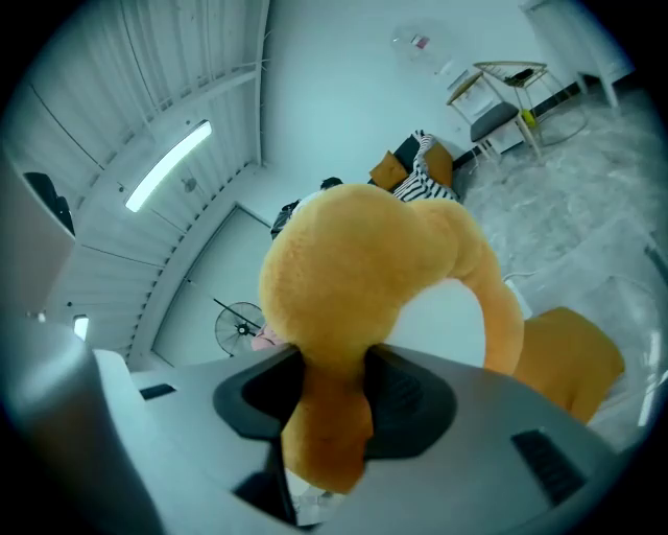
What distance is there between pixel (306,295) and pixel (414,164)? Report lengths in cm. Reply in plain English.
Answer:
From pixel (306,295) to pixel (414,164) it is 151.9 centimetres.
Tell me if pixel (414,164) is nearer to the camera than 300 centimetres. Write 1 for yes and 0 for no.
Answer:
1
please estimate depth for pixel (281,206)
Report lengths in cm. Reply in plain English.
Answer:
Pixel (281,206) lies at roughly 290.9 centimetres from the camera.
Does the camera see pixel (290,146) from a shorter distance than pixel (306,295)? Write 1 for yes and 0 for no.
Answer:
0
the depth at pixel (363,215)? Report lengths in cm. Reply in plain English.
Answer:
Relative to the camera, pixel (363,215) sits at a depth of 8.4 centimetres.
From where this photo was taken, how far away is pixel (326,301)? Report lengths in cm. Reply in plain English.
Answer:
In camera coordinates, pixel (326,301) has a depth of 8.1 centimetres.
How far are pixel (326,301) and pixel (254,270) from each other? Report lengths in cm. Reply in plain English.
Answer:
The distance separating pixel (326,301) and pixel (254,270) is roughly 311.8 centimetres.
